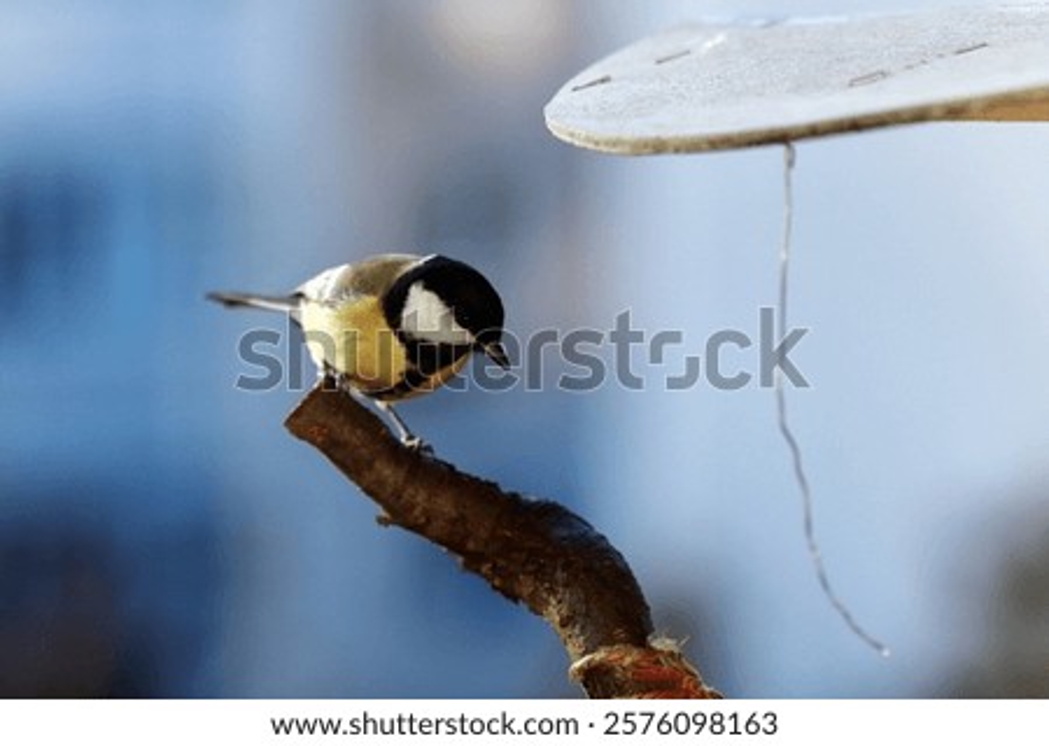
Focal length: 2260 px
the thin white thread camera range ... 31.8 inches.
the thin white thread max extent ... 6.7 inches.
